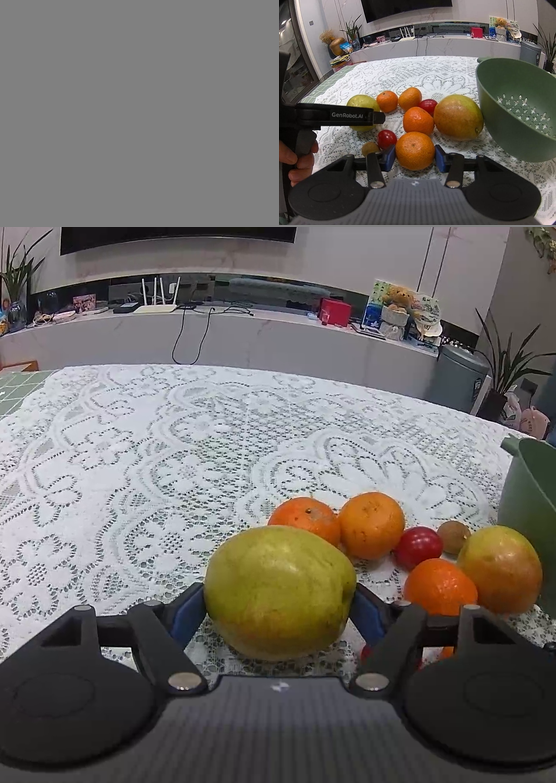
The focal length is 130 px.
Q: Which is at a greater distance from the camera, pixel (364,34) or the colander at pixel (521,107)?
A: pixel (364,34)
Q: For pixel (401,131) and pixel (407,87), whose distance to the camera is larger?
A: pixel (407,87)
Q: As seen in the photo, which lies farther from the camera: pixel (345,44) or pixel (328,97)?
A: pixel (345,44)
